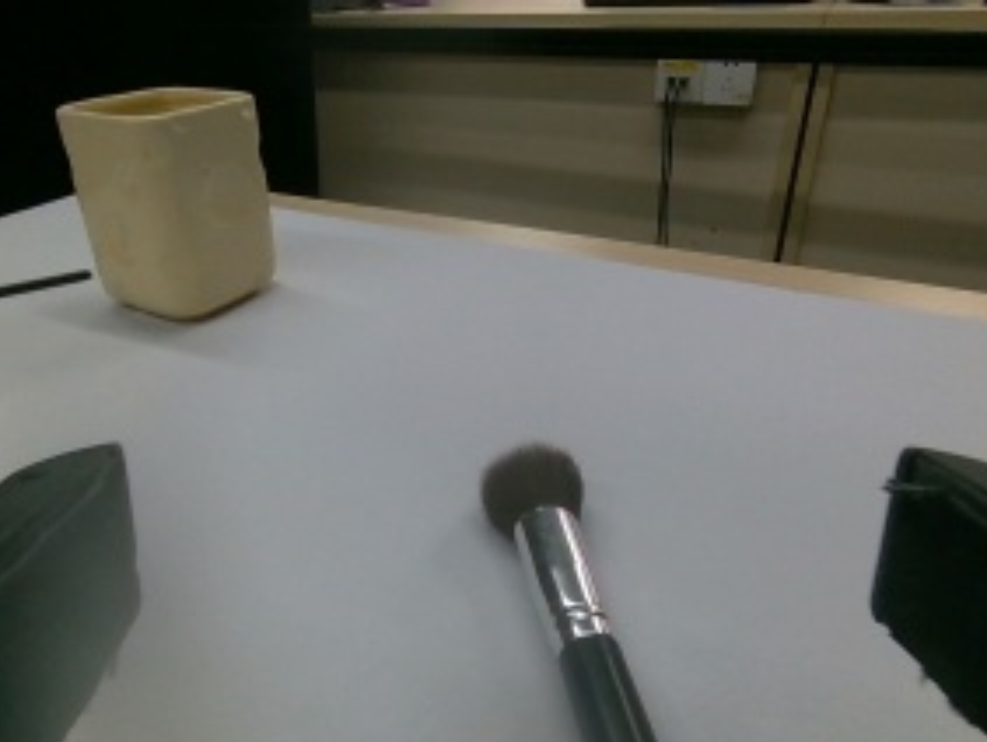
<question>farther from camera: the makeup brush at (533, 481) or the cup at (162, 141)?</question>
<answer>cup</answer>
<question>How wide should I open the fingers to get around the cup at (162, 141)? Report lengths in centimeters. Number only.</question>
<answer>9.6</answer>
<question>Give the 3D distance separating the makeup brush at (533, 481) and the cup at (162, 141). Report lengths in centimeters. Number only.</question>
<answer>25.7</answer>
